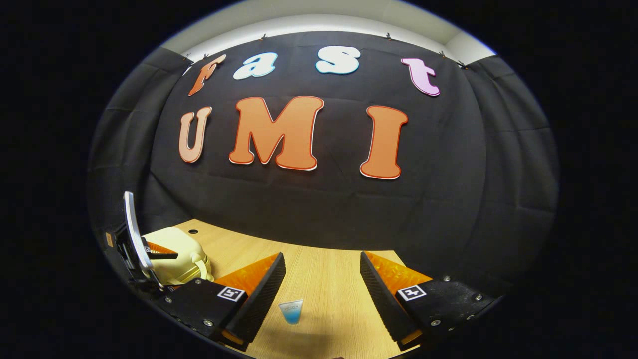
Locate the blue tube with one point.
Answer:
[291,311]

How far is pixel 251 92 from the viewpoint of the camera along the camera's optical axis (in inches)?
19.86

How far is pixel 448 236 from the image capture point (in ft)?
1.834

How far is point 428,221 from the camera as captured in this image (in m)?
0.557

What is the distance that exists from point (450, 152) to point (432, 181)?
0.553ft

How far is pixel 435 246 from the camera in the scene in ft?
1.889

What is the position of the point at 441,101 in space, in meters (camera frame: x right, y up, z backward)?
(0.521, 0.399, -0.446)

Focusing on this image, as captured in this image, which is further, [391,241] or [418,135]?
[391,241]

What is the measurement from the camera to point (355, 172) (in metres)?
0.534

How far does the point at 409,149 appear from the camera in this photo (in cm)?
50.6

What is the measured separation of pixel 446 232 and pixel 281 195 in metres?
0.775

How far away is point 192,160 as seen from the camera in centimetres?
55.2

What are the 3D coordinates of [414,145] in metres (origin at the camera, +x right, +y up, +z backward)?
(0.345, 0.159, -0.501)

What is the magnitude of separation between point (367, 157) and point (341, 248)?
424 millimetres

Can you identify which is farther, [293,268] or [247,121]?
[247,121]

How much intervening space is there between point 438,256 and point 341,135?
82.7 cm

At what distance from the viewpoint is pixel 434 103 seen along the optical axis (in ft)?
1.491
